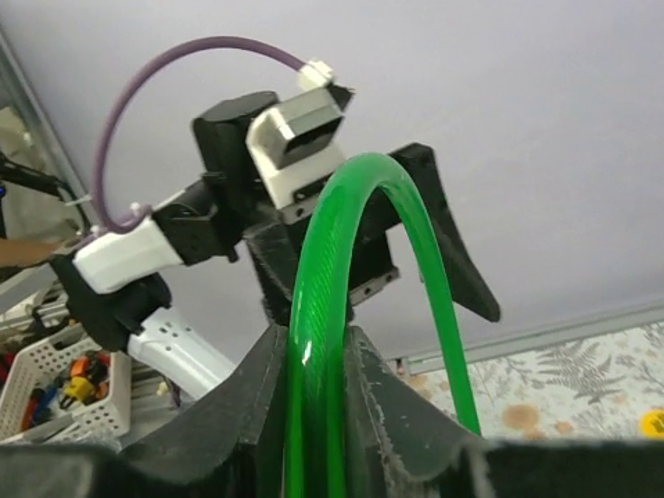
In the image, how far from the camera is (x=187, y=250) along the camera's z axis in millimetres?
511

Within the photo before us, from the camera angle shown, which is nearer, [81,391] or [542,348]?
[542,348]

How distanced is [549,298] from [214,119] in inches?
27.98

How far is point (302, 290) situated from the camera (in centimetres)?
13.5

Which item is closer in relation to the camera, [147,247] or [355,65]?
[147,247]

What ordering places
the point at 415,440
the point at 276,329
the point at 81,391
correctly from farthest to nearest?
1. the point at 81,391
2. the point at 276,329
3. the point at 415,440

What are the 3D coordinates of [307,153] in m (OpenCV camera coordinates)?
(-0.016, -0.059, 0.375)

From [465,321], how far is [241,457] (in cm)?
94.7

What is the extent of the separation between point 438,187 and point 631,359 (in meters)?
0.56

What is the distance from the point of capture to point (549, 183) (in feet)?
2.83

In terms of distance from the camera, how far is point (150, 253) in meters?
0.55

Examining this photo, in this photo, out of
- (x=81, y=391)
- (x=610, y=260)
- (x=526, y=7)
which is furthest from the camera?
(x=81, y=391)

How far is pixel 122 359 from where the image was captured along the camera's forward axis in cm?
107.3

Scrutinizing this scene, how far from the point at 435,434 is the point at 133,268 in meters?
0.55

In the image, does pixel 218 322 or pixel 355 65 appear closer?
pixel 355 65

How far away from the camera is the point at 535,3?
29.26 inches

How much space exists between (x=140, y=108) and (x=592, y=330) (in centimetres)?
71.1

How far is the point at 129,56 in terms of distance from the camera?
778 millimetres

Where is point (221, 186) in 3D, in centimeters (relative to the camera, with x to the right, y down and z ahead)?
(-8.6, -4.8, 46.3)

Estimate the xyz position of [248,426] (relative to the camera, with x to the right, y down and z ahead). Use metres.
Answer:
(-0.011, 0.024, 0.081)

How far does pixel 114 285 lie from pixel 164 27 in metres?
0.35

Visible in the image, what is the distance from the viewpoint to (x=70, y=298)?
2.145 ft

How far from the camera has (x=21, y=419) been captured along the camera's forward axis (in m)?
1.03
